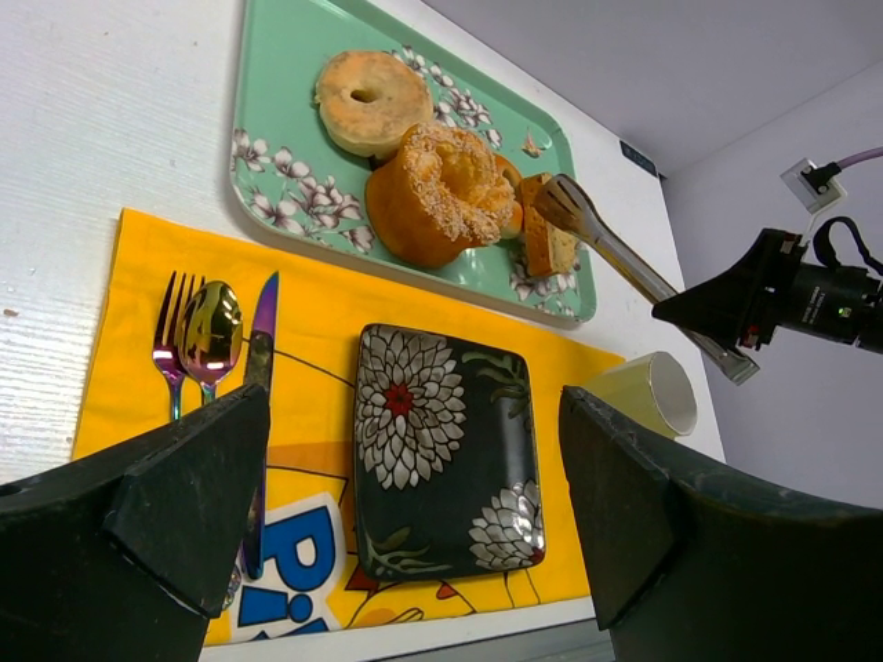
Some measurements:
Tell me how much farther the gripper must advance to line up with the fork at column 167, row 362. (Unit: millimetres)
123 millimetres
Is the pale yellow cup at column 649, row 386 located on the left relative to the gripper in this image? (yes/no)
no
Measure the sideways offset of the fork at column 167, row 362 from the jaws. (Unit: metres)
0.164 metres left
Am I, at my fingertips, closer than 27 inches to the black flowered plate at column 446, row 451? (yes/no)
yes
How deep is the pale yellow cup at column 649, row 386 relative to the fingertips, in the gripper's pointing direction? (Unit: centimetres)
19.7 centimetres
